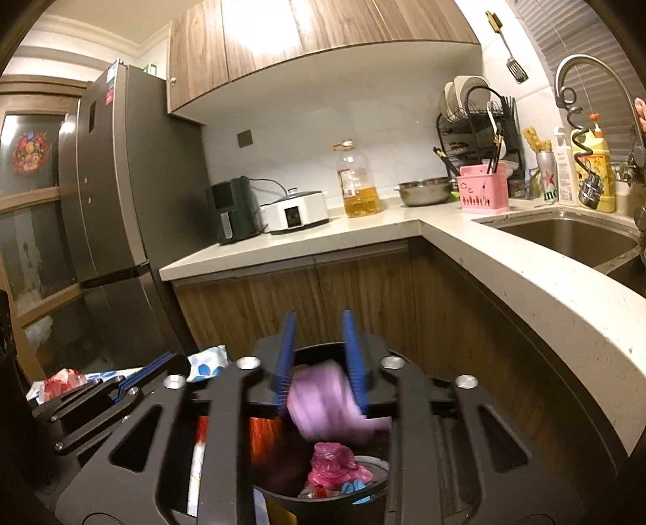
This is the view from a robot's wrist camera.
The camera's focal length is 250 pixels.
* **the surface at (434, 387) observed depth:** 70 mm.
* **the surface at (485, 331) vs the surface at (393, 192) farther:** The surface at (393, 192).
* **measured depth of the surface at (512, 232):** 493 mm.
* **sensor-to-surface at (284, 182) distance:** 1252 mm.
* **measured depth of the surface at (468, 80):** 639 mm.
* **the surface at (511, 346) z-depth:** 252 mm.
